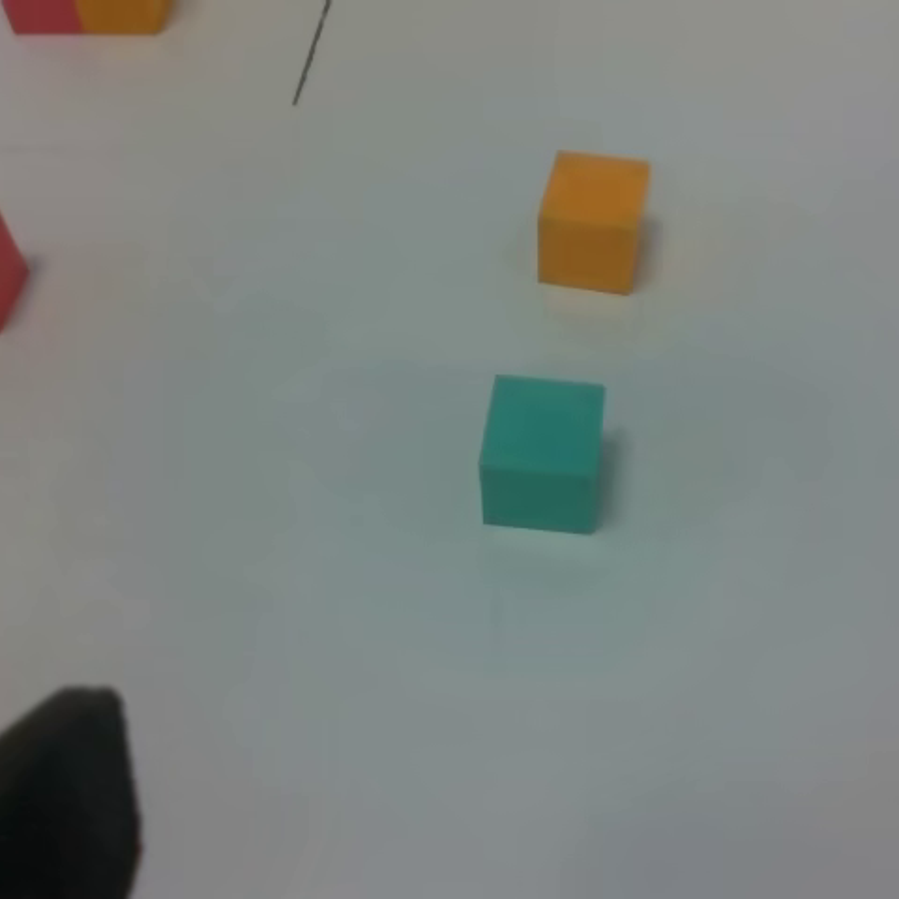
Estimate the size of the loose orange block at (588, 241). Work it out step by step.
Actual size ≈ 5.5 cm
Edge pixels: (583, 288), (598, 156)
Size in pixels = √((598 − 583)² + (288 − 156)²) = 133 px
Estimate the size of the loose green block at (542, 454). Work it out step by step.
Actual size ≈ 5.4 cm
Edge pixels: (535, 529), (550, 380)
Size in pixels = √((550 − 535)² + (529 − 380)²) = 150 px
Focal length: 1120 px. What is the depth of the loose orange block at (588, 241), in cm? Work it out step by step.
Distance = focal length × actual size / size in pixels = 1120 × 5.5 / 133 = 46.3 cm
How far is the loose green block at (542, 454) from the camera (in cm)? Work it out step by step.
Distance = focal length × actual size / size in pixels = 1120 × 5.4 / 150 = 40.3 cm
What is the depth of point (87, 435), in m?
0.447
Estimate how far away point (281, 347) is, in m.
0.472
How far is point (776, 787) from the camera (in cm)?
34.7
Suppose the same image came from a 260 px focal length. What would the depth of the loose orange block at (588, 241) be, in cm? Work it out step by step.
Distance = focal length × actual size / size in pixels = 260 × 5.5 / 133 = 10.8 cm
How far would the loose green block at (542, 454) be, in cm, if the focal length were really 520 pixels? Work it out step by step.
Distance = focal length × actual size / size in pixels = 520 × 5.4 / 150 = 18.7 cm
